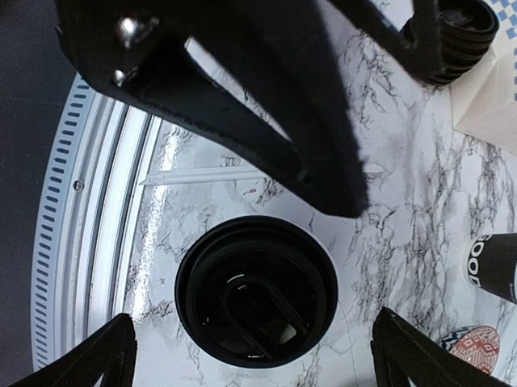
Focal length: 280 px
How far does the hand have to reach forward to get level with the black lid located at (x=257, y=282)? Give it in centimetres. Digits only. 3.5
Straight-line distance, gripper fingertips to the cup located at (x=490, y=262)? Give it in centimetres. Digits only. 28.3
